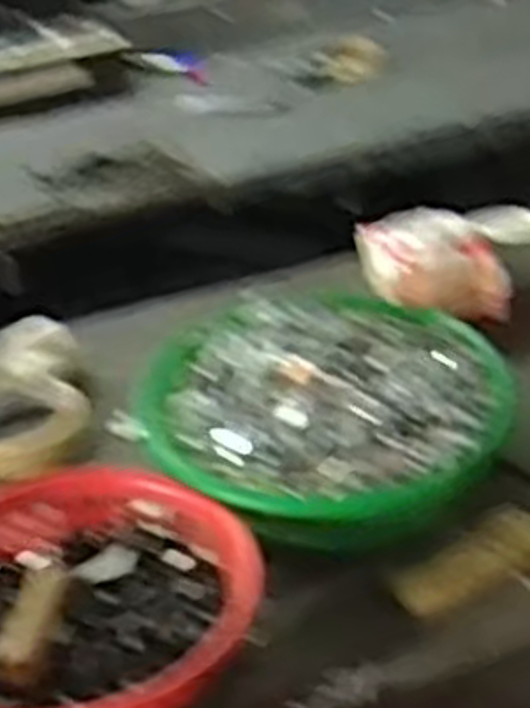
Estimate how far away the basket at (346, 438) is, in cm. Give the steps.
Edges: (131, 417), (516, 417)
Real size ≈ 25.2 cm
Size in the image = 516 - 131 = 385 px
Focal length ≈ 1260 px
Depth = focal length * real size / size in the image = 1260 * 25.2 / 385 = 82.5 cm
